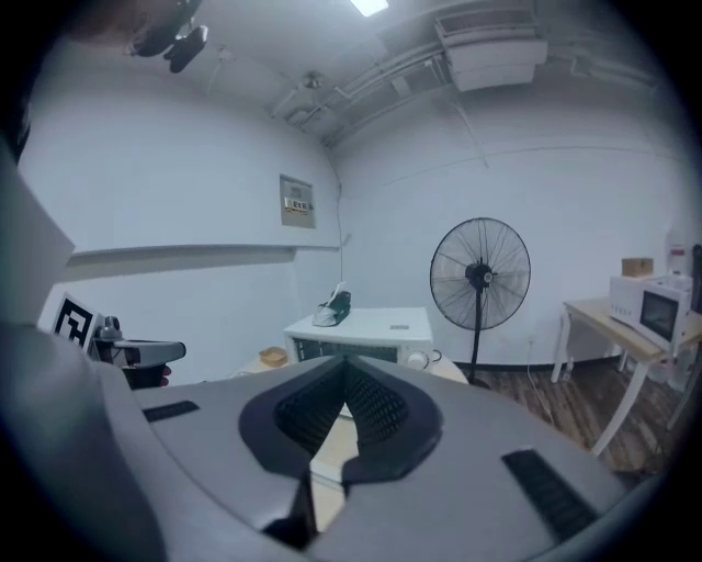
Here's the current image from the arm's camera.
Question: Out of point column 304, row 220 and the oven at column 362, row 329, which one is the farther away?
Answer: point column 304, row 220

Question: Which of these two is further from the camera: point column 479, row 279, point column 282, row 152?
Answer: point column 282, row 152

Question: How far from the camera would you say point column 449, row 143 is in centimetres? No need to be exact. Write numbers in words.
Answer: one hundred thirty centimetres

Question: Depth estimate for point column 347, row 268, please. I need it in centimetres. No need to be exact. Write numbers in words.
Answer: two hundred eighteen centimetres

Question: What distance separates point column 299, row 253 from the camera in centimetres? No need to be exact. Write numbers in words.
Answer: one hundred seventy-three centimetres

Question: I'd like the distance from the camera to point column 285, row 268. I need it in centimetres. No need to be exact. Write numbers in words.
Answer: one hundred sixty-eight centimetres

